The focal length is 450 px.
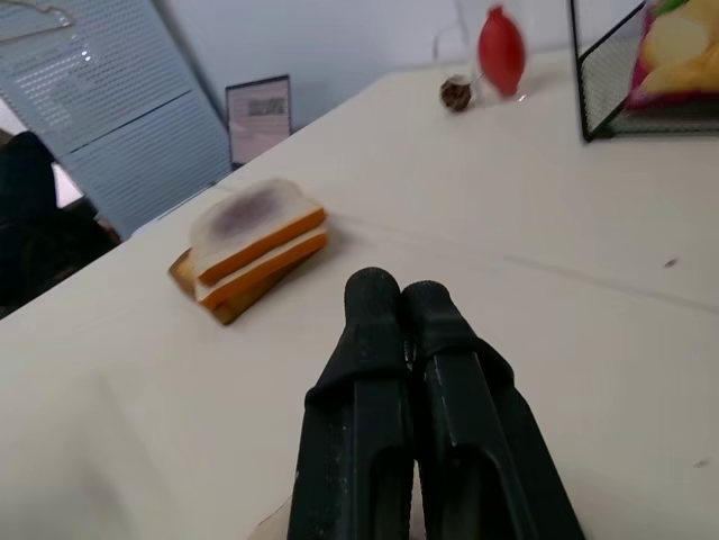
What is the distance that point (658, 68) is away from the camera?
29.8 cm

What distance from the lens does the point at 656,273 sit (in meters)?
0.221

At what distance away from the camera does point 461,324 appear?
0.076 meters

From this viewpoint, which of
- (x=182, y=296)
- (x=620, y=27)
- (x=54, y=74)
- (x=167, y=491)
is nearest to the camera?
(x=167, y=491)

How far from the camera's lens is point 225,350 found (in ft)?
1.023

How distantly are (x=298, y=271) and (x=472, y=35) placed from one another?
312 millimetres

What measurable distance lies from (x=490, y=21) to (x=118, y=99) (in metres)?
1.246

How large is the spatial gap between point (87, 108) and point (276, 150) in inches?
37.47

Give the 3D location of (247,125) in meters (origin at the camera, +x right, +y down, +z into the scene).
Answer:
(-0.259, -0.363, 1.103)

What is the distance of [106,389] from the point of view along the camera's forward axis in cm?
32.8

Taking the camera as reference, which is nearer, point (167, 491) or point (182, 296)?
point (167, 491)

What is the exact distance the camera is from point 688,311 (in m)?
0.198

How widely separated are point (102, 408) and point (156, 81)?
52.39 inches

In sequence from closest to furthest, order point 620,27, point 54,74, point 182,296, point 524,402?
point 524,402
point 620,27
point 182,296
point 54,74

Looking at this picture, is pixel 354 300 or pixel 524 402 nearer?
pixel 524 402

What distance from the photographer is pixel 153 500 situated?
227 mm

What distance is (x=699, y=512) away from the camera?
5.54 inches

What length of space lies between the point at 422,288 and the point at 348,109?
66.1 centimetres

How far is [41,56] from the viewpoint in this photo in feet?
3.959

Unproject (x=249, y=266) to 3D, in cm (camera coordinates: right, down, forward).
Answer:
(-7.6, -0.5, 33.1)

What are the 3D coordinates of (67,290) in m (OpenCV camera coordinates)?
(-0.351, 0.023, 0.548)

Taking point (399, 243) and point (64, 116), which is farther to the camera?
point (64, 116)

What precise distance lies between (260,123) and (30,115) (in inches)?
27.81
